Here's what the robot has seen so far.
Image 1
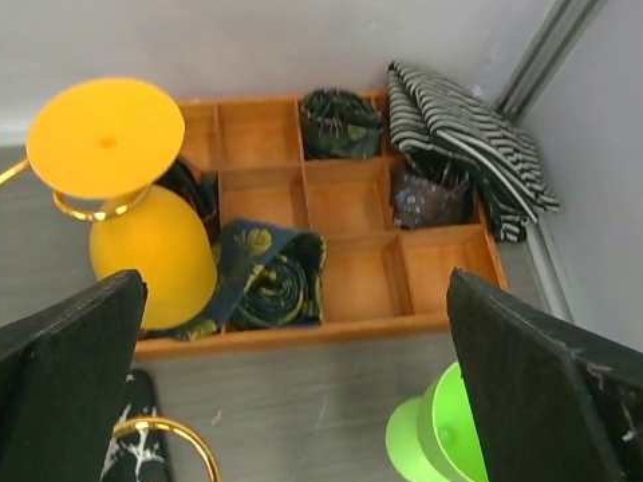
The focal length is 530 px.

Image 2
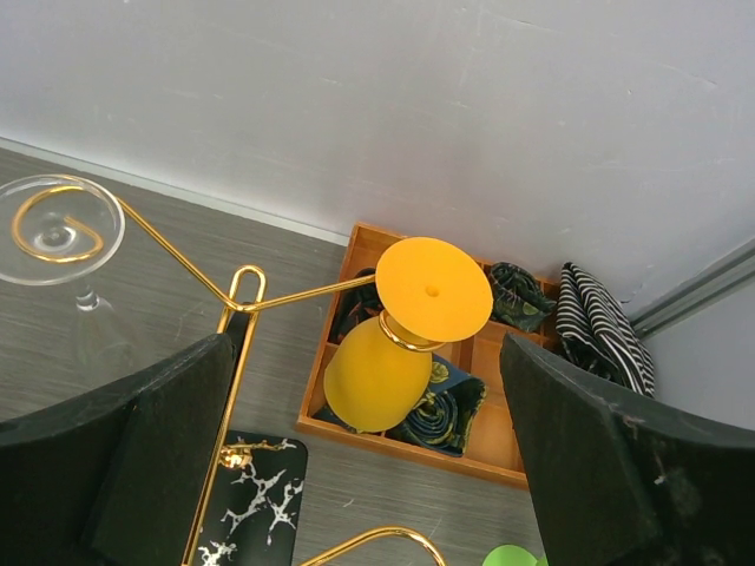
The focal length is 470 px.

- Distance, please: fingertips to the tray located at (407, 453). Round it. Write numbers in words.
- Thirty-six centimetres.
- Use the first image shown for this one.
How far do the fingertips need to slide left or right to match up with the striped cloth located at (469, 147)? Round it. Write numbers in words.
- Right: sixteen centimetres.
